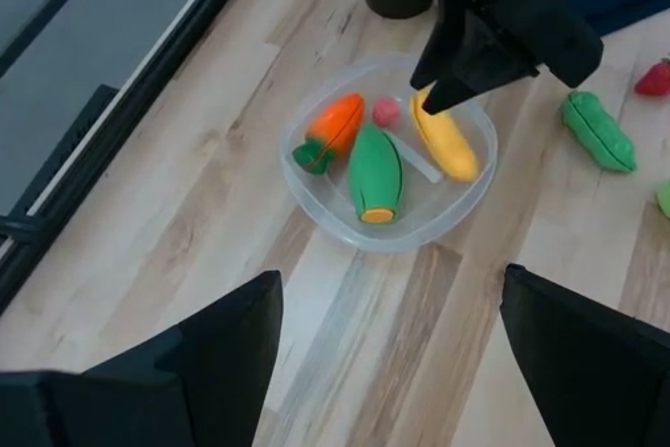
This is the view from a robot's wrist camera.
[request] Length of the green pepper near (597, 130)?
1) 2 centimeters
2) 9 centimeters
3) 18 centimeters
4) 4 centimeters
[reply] 2)
